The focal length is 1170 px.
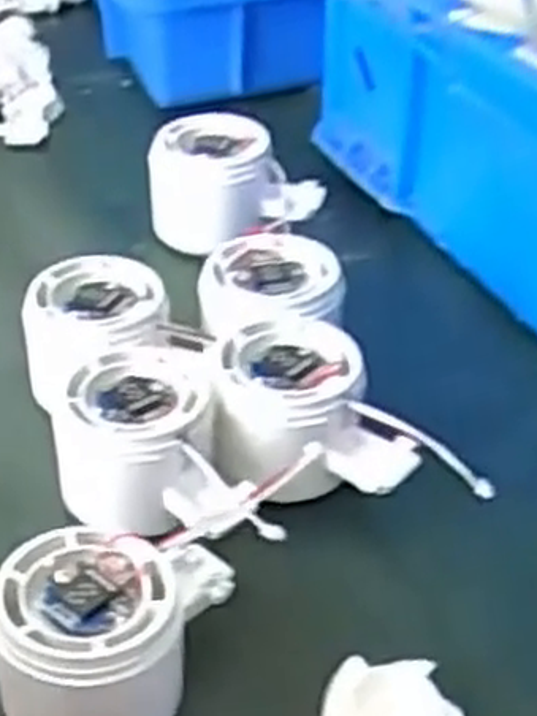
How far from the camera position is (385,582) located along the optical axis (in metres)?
0.428

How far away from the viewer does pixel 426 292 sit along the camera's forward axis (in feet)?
1.849

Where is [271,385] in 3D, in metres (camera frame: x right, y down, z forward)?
(0.001, 0.011, 0.434)

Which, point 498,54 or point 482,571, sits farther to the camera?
point 498,54

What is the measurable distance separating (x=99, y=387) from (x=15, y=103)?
32.9cm

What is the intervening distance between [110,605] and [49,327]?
0.493 ft

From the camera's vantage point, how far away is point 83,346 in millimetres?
448

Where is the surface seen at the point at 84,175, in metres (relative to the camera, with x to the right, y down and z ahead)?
(-0.100, -0.099, 0.637)

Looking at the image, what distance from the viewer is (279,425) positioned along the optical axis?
0.425 meters

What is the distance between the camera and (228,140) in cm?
58.7

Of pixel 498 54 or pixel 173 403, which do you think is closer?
pixel 173 403

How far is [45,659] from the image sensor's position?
33.0 centimetres

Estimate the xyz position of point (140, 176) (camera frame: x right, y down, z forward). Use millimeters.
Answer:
(-67, -93, 608)

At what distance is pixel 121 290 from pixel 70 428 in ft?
0.286

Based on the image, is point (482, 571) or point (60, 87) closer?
point (482, 571)

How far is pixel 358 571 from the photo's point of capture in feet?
1.415

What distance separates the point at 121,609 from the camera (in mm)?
345

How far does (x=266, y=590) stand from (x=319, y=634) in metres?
0.025

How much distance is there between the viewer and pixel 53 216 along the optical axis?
0.621m

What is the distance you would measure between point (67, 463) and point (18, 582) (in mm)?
71

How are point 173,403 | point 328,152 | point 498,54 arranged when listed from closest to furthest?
point 173,403 < point 498,54 < point 328,152

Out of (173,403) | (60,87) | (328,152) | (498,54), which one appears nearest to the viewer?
(173,403)

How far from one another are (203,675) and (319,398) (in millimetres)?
108
